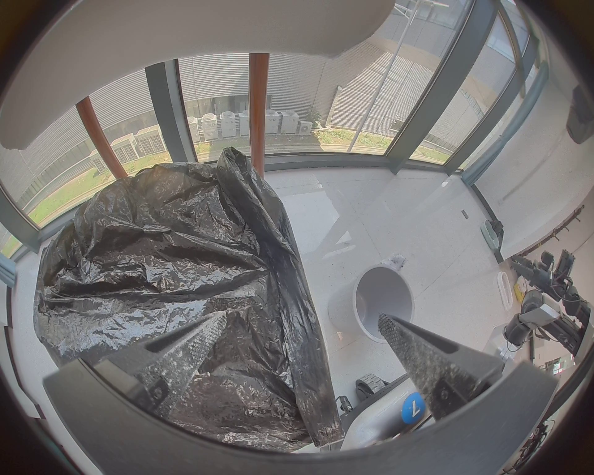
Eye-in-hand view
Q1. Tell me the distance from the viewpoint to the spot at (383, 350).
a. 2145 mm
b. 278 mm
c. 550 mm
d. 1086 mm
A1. c

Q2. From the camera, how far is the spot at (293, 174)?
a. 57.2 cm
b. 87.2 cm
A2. b

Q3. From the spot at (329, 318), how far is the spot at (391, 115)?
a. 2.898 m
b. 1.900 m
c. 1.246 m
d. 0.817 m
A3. c

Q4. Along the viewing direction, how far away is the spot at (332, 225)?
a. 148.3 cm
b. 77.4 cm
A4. b

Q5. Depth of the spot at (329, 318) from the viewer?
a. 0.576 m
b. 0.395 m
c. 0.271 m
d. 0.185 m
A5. a

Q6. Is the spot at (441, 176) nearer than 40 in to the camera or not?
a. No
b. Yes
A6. a

